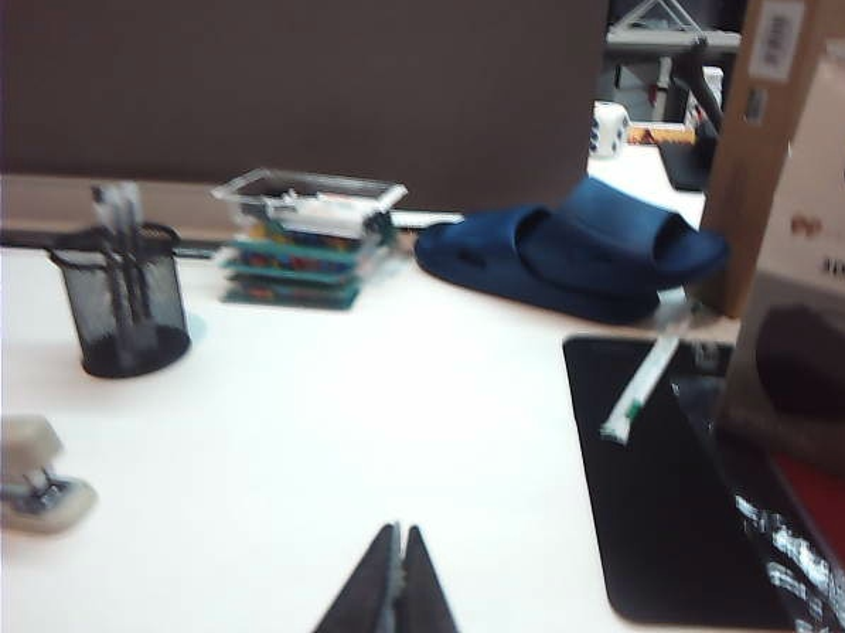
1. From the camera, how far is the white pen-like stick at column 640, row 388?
19.7 inches
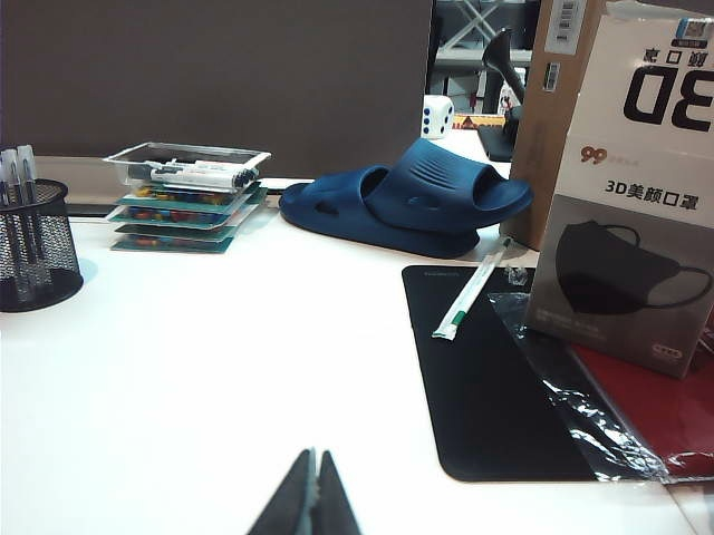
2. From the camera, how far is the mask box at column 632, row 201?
14.2 inches
